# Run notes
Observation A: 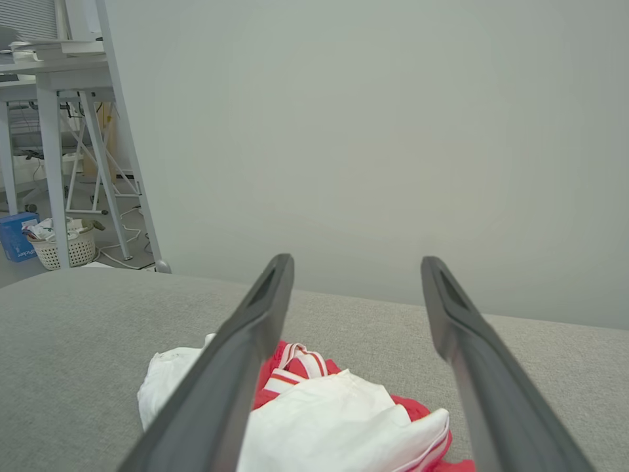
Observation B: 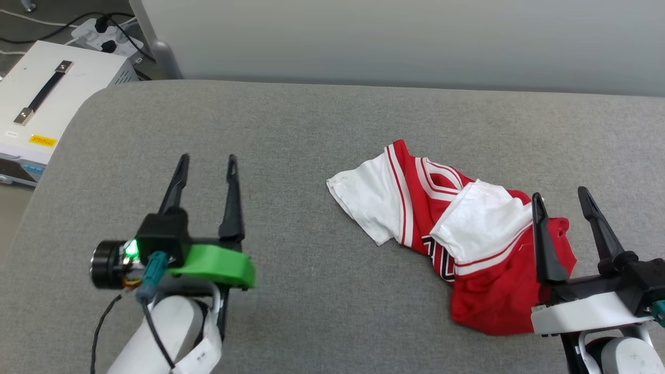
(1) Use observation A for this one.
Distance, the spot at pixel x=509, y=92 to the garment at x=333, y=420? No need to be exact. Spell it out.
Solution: twenty inches
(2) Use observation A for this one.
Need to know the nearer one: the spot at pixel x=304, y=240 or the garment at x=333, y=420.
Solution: the garment at x=333, y=420
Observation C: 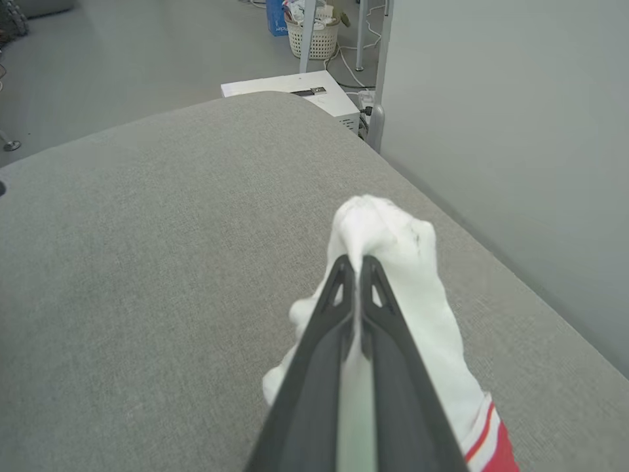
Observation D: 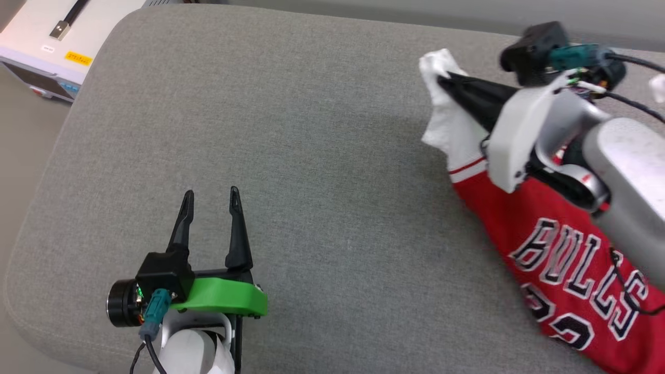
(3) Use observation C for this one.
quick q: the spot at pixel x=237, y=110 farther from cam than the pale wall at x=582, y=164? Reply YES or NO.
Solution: YES
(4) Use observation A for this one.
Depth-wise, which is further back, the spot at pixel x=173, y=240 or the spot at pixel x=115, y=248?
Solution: the spot at pixel x=115, y=248
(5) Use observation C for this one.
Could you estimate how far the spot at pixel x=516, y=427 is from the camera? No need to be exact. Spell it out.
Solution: nine inches
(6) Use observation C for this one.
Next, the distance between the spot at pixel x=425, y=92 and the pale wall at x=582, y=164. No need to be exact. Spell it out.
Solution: twelve inches
